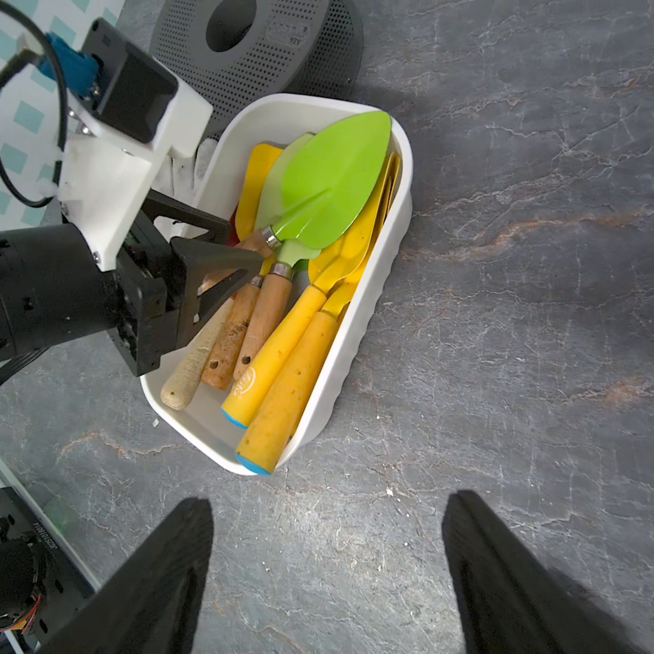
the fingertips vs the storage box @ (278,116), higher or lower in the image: Lower.
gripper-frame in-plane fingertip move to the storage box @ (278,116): Left 4.1 centimeters, up 9.0 centimeters.
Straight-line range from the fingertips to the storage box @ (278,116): 27.8 centimeters.
